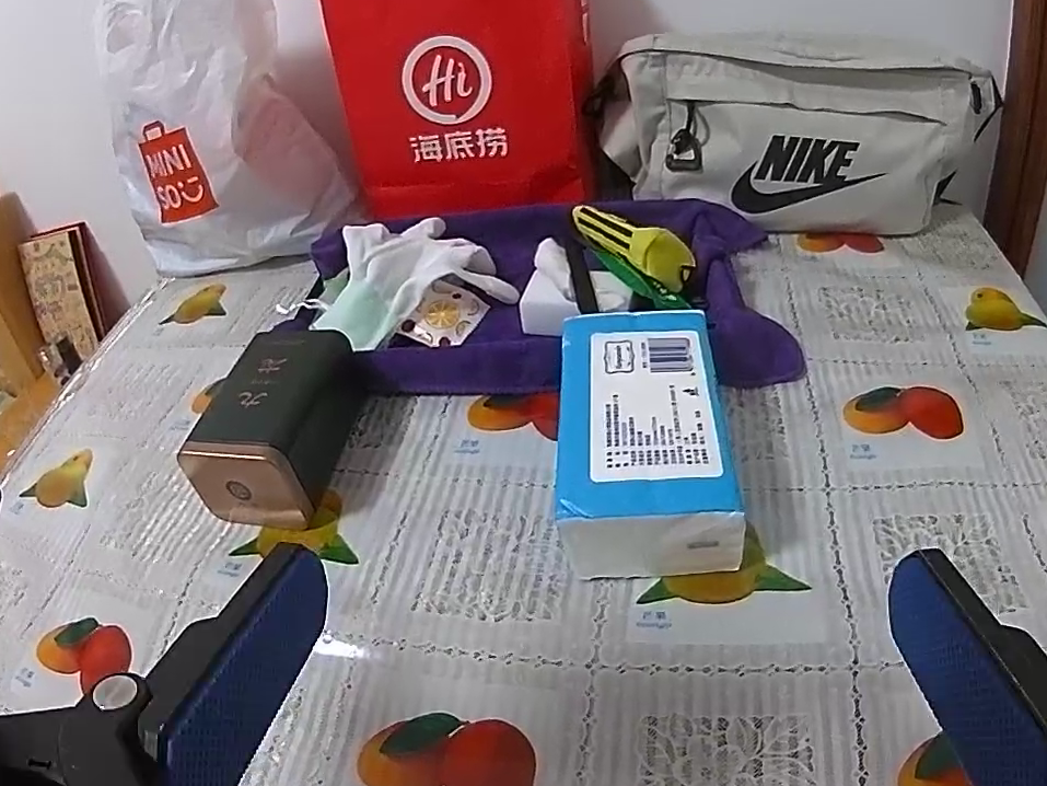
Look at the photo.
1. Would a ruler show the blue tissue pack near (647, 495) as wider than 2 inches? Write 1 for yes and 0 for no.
1
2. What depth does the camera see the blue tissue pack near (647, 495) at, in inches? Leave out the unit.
12.2
